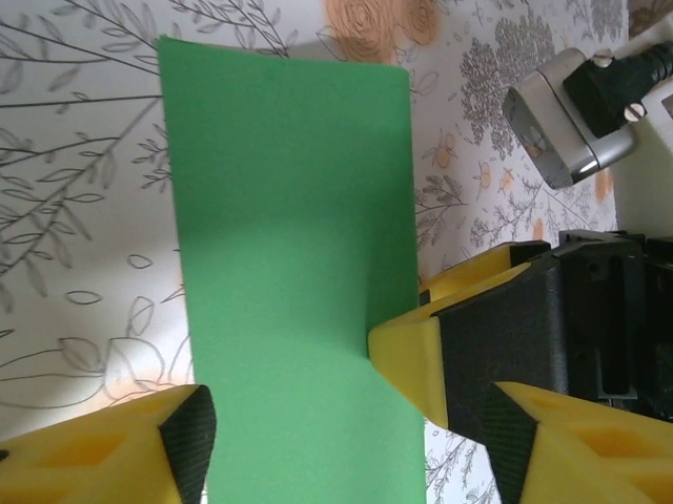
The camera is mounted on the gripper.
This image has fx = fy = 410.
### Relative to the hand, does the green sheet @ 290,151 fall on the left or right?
left

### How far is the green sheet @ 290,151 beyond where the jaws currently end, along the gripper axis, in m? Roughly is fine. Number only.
0.07

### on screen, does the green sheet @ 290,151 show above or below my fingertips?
above

